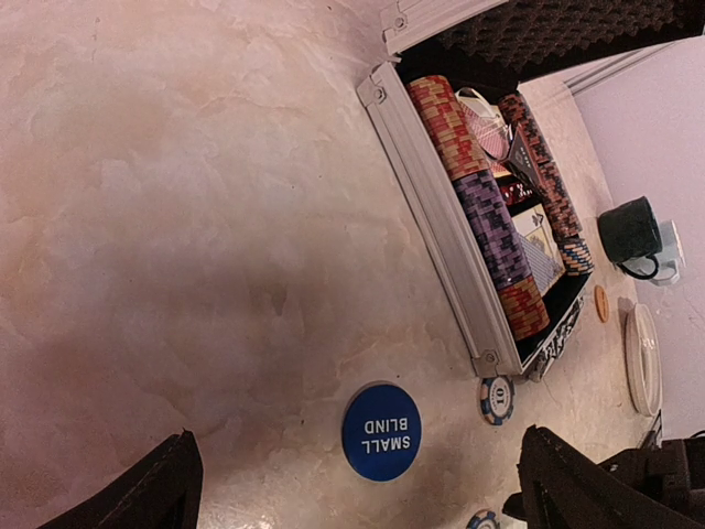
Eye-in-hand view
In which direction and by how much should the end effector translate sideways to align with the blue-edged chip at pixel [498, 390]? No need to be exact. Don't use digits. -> right by four inches
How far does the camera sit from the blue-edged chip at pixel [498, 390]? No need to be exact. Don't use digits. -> nine inches
